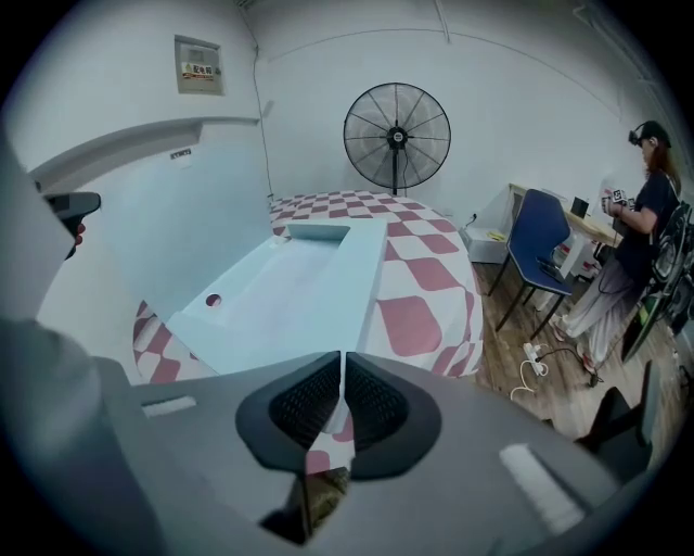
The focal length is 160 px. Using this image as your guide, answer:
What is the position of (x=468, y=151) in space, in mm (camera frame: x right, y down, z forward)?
(1070, -1039, 1011)

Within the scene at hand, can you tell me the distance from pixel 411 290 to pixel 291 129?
1809mm

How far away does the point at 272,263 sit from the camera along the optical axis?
281mm

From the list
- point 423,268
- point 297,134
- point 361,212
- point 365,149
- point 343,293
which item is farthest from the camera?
point 297,134

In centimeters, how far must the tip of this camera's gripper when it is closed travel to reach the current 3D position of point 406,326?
11.4

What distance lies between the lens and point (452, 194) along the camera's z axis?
1285 millimetres

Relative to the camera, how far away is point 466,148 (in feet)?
3.288

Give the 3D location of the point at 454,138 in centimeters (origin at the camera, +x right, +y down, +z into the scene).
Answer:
(92.6, -112.3, 98.7)

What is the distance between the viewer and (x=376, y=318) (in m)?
0.199

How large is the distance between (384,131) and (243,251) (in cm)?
126.5

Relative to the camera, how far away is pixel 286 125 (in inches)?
47.45

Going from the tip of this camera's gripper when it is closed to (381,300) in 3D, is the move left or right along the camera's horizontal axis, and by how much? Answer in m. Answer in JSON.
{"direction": "right", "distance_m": 0.058}

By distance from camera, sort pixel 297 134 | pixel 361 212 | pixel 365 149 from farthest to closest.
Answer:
pixel 297 134, pixel 365 149, pixel 361 212

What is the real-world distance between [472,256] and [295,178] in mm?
1893

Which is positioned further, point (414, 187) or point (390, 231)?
point (414, 187)

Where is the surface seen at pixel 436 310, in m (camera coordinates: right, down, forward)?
(0.121, 0.048, 0.196)

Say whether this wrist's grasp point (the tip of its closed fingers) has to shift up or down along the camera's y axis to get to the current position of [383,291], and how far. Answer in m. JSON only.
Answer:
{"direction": "up", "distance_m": 0.026}

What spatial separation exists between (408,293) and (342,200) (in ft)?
1.826

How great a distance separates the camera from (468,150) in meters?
1.006

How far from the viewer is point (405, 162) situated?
1.056 metres

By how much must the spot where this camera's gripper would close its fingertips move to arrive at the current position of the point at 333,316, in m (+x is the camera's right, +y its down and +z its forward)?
(-0.002, -0.015, 0.035)

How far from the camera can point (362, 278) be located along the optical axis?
0.171m

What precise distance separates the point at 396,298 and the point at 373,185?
1.501 metres

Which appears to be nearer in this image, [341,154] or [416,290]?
[416,290]

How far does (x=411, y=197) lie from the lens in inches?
55.29

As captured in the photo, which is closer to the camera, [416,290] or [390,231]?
[416,290]

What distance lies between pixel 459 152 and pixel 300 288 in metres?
1.695
